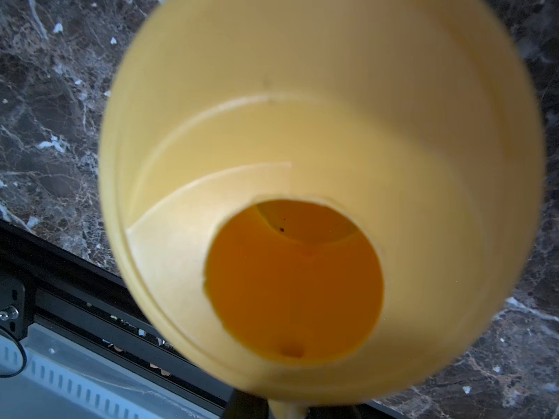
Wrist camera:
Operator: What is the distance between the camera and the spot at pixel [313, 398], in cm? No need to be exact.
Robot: around 6 centimetres
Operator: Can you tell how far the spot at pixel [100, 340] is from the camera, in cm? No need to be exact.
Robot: around 23 centimetres
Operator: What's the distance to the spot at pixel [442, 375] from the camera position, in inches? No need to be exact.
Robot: around 7 inches
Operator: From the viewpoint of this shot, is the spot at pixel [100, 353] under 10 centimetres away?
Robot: no
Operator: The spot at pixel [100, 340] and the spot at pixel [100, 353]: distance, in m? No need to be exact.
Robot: around 0.01 metres
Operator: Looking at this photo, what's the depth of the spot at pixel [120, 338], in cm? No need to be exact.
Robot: around 23 centimetres
